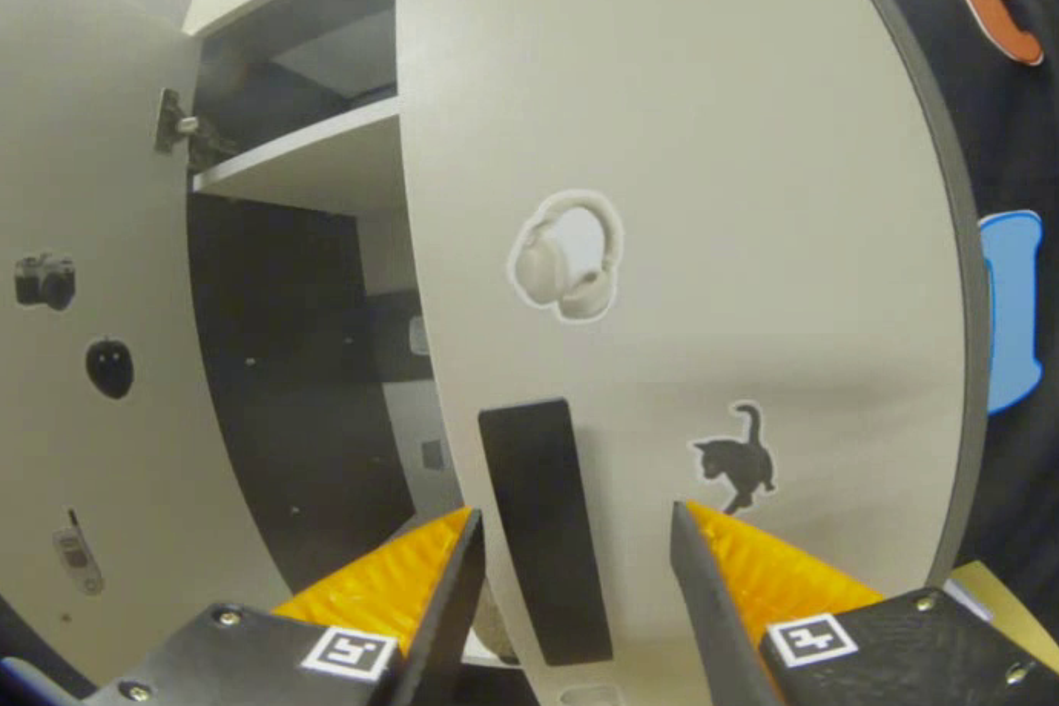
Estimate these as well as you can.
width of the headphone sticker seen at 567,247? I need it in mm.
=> 43 mm, roughly.
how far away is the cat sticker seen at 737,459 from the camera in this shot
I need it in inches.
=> The camera is 7.7 in from the cat sticker seen at 737,459.
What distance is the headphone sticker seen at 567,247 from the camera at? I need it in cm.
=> The depth is 19.7 cm.
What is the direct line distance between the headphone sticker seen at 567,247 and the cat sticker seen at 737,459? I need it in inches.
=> roughly 5.0 in
